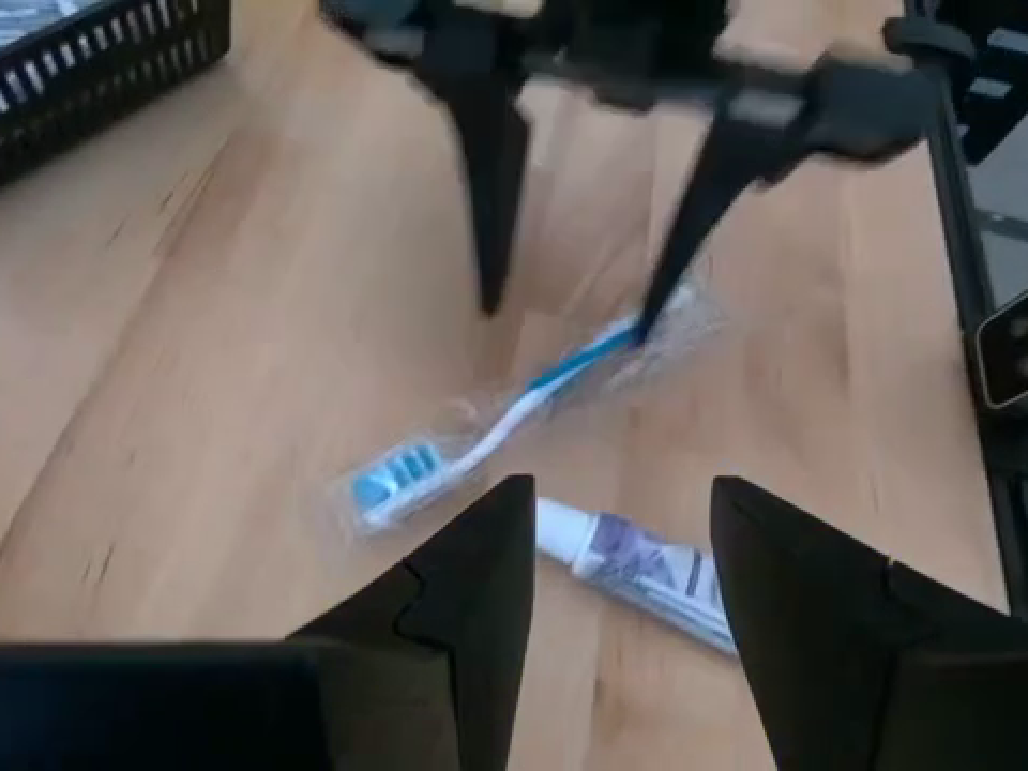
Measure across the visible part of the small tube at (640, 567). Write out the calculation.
Actual size ≈ 2.2 cm
Edge pixels: (624, 601), (656, 538)
Size in the image = √((656 − 624)² + (601 − 538)²) = 71 px
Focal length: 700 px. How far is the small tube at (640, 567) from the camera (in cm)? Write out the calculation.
Depth = focal length × actual size / size in the image = 700 × 2.2 / 71 = 21.7 cm
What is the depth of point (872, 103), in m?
0.184
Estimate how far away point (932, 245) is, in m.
0.338
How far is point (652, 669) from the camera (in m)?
0.220
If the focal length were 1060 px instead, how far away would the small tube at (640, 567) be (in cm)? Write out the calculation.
Depth = focal length × actual size / size in the image = 1060 × 2.2 / 71 = 32.8 cm
